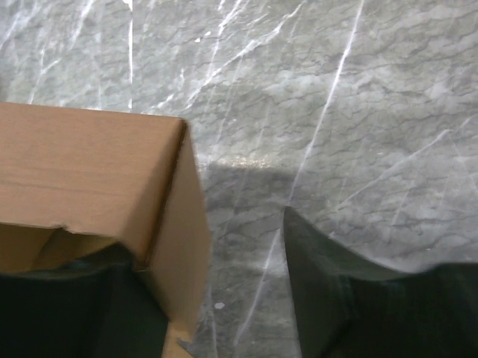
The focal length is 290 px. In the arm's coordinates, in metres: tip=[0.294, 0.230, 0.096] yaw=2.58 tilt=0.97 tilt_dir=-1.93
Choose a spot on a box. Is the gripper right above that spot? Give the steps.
Box: at (100, 175)
Going straight down, the gripper lands at: (270, 208)
Error right in the picture ≈ -0.020 m
Error up in the picture ≈ 0.016 m
Picture right, in the arm's axes = (cos(yaw), sin(yaw)) = (cos(2.58), sin(2.58)) = (-0.846, 0.533)
Picture up, in the arm's axes = (-sin(yaw), cos(yaw)) = (-0.533, -0.846)
Move = error right × picture right + error up × picture up = -0.020 × (-0.846, 0.533) + 0.016 × (-0.533, -0.846) = (0.008, -0.024) m
New position = tip + move = (0.294, 0.230) + (0.008, -0.024) = (0.302, 0.206) m
Distance to move = √(0.008² + (-0.024)²) = 0.025 m
Lined up (within 0.02 m)? 0.025 ≥ 0.02, so no
